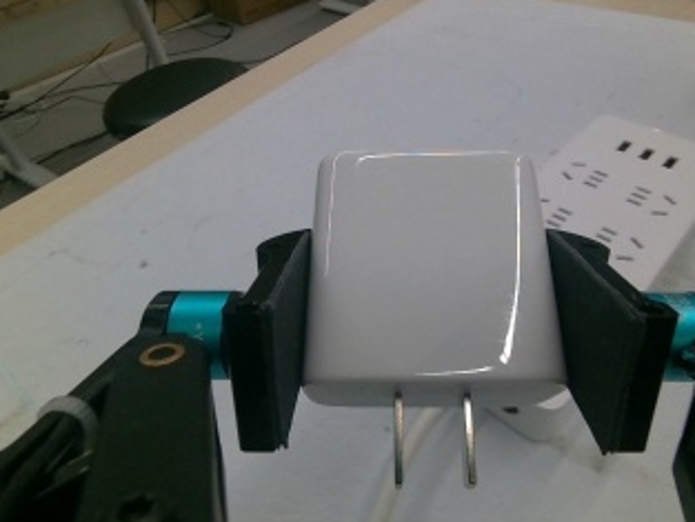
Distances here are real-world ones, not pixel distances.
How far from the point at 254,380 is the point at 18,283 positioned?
1.007ft

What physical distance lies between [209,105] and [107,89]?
1911 millimetres

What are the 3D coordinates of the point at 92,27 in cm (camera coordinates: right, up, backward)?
(-81.7, 74.9, -160.6)

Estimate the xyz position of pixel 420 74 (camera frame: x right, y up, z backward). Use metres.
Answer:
(0.069, 0.173, -0.444)

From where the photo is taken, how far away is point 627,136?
29.2 centimetres

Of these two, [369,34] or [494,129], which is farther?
[369,34]

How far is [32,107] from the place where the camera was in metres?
2.064

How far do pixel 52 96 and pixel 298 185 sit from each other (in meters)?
2.226

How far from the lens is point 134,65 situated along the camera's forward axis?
2242 millimetres

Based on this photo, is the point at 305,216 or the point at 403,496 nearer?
the point at 403,496

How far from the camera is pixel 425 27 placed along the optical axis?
516 mm

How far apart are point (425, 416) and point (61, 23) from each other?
1.797m

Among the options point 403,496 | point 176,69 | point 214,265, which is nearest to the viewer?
point 403,496

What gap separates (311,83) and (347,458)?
35.5cm

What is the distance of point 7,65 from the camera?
4.910 feet

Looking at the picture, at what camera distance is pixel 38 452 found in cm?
6.5

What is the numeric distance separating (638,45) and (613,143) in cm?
22.6

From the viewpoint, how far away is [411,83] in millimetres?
435

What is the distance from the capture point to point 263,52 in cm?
216.7

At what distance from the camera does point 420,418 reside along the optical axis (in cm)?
21.5

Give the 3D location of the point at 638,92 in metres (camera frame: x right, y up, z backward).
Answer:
(0.241, 0.140, -0.381)

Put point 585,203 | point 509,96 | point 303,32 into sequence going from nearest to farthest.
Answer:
point 585,203
point 509,96
point 303,32

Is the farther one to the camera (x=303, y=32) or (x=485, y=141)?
(x=303, y=32)
